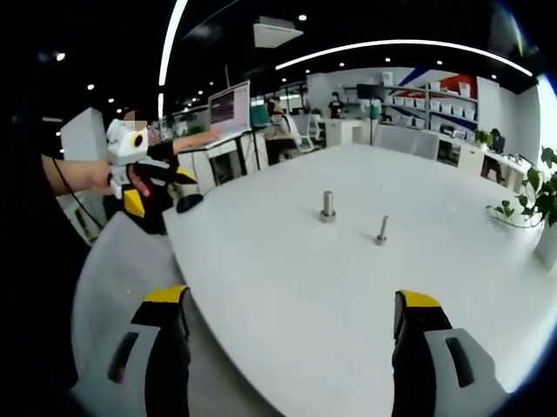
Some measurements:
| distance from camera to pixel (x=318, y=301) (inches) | 9 |
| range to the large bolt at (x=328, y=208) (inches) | 15 |
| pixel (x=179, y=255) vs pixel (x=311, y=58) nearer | pixel (x=179, y=255) |
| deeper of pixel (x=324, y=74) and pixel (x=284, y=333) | pixel (x=324, y=74) |
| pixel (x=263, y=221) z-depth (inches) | 17 |
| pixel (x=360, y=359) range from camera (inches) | 6 |
